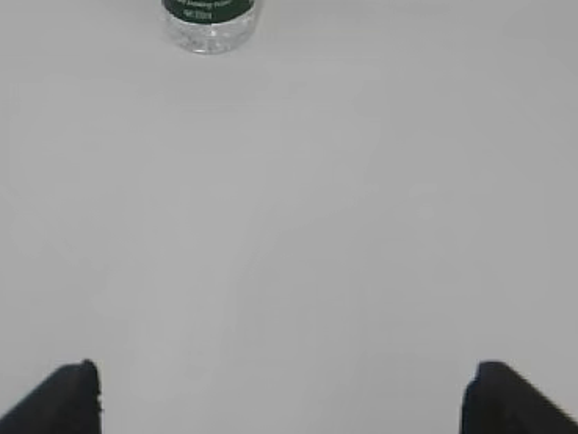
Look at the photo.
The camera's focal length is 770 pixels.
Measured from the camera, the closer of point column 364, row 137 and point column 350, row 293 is point column 350, row 293.
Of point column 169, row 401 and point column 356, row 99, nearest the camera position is point column 169, row 401.
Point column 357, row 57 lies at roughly 505 mm from the camera.
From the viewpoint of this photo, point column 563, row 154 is 460 mm away.
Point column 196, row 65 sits 493 mm from the camera.
